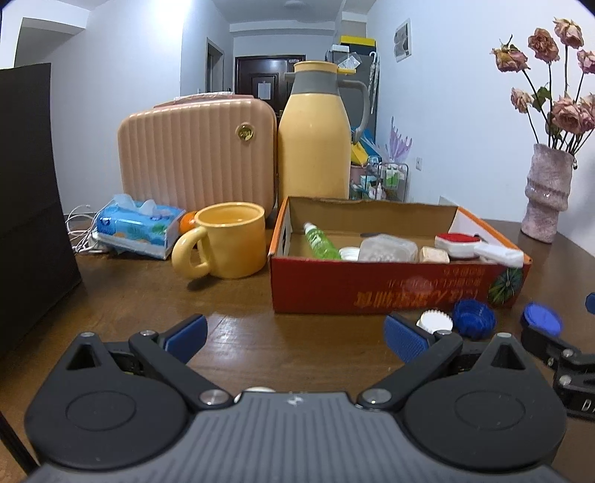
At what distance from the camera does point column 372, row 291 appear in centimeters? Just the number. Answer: 27.5
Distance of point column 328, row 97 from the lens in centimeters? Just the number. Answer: 43.3
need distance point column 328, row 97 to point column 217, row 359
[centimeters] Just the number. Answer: 43.5
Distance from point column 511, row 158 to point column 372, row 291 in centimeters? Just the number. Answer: 105.1
